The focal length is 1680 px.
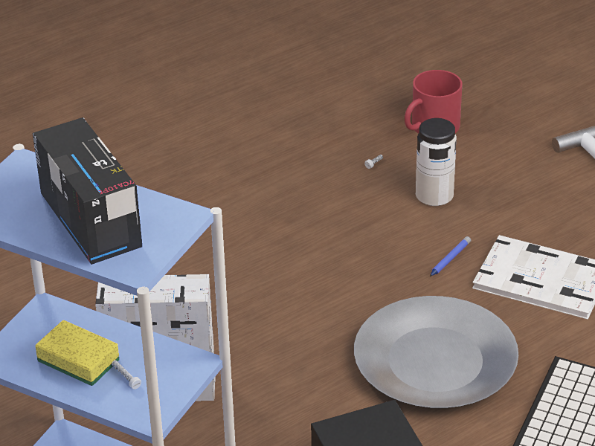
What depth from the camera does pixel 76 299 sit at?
2639 mm

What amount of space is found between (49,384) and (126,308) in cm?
24.4

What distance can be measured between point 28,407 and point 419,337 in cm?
59.2

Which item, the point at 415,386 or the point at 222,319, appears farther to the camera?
the point at 415,386

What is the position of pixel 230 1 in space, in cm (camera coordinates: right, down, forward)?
(-13.4, -43.9, 333.6)

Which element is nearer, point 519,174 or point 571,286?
point 571,286

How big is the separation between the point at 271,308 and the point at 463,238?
345 mm

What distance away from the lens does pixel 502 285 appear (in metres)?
2.63

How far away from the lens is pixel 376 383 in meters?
2.45

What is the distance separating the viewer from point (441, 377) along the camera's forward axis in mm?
2482

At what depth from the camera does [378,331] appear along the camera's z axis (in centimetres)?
254.8

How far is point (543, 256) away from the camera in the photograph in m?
2.68

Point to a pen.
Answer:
(451,256)

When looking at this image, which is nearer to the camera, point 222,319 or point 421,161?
point 222,319

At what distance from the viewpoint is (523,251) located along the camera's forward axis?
105.99 inches

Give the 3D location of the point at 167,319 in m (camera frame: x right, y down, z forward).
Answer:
(-0.182, 0.135, 2.357)

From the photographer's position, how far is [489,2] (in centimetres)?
331.6

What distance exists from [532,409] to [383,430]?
0.24m

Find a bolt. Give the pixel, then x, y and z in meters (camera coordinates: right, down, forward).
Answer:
(132,380), at (-0.207, 0.198, 2.112)
